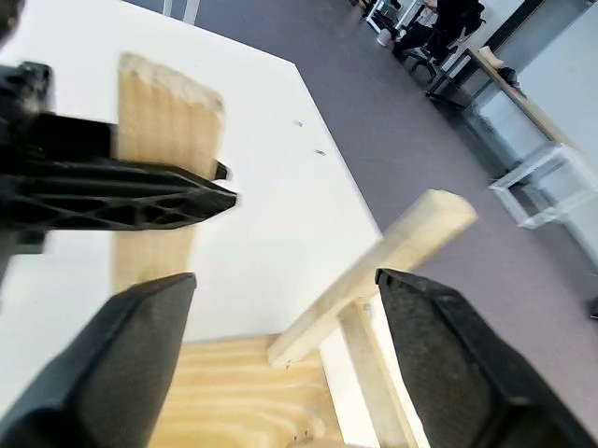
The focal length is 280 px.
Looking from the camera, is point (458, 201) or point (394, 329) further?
point (458, 201)

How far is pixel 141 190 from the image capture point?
11.5 cm

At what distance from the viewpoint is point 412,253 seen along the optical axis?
0.152 meters

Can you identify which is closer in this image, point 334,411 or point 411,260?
point 411,260

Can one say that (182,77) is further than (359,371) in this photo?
No

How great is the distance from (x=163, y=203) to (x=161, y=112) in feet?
0.119

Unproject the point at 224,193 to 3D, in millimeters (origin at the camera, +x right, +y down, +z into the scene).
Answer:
(-34, -24, 133)

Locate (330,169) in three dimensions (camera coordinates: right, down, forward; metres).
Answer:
(0.064, -0.142, 0.525)

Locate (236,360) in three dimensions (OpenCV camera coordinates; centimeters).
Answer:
(-5.8, 11.2, 27.6)

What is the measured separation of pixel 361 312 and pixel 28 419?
0.181 m

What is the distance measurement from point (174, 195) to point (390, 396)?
6.56 inches

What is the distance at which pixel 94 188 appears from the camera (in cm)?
10.9

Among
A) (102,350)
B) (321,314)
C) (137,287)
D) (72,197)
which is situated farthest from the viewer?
(321,314)

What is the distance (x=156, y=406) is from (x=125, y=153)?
98mm

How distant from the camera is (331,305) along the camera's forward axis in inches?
8.46

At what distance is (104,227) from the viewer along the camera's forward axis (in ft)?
0.389

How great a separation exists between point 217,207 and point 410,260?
4.13 inches

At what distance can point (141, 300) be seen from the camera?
0.224ft

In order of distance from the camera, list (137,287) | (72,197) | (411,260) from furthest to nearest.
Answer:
(411,260), (72,197), (137,287)

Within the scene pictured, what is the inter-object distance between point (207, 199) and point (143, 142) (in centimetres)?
3.3

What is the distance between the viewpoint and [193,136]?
12.0 cm

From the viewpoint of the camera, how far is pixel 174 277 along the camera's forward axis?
9.3 cm

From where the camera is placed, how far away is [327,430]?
0.276 metres
